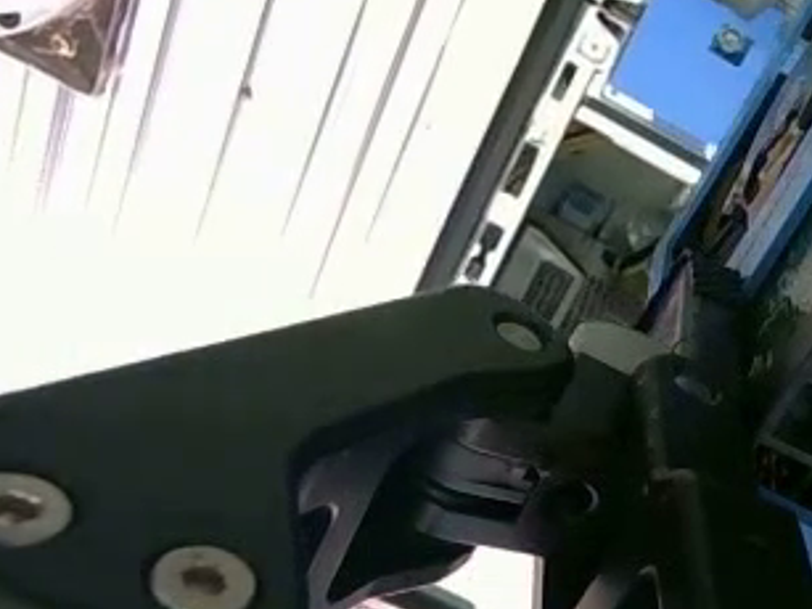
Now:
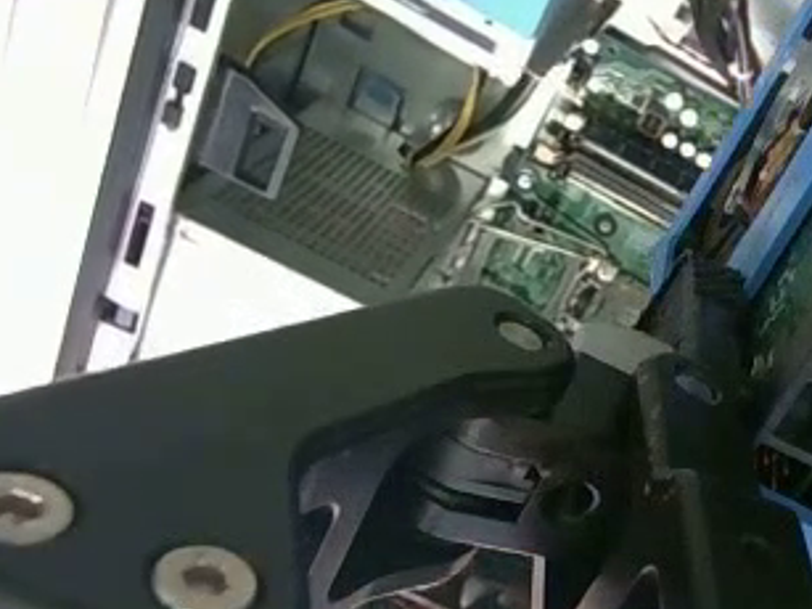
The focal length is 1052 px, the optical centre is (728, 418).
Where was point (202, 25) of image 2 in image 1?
[515, 191]
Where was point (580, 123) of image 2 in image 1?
hidden
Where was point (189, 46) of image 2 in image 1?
[499, 209]
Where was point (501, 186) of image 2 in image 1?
hidden
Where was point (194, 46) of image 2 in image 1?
[504, 209]
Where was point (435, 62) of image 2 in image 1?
[639, 176]
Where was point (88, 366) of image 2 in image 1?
hidden
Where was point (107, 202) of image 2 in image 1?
hidden
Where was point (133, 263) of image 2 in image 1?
hidden
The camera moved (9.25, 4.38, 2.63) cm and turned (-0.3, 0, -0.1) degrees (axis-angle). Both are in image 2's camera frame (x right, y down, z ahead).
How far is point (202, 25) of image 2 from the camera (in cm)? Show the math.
Match in image 1: (515, 191)
Lens distortion: small
Without the rotation = (515, 191) rotated by (0.3, 0, 0.1) degrees = (515, 185)
Shift in x = 515 - 202 = 313 px
Pixels from centre = 515 - 728 = -213 px
Depth = (focal length * move right - pixels from centre * move ahead) / shift = (1052 * 9.25 - (-213) * 2.63) / 313 = (9731 - (-560.19)) / 313 = 10291.19 / 313 = 32.9 cm
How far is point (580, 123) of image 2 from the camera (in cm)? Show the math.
Match in image 1: hidden, so can't triangulate
Depth: about 46.2 cm
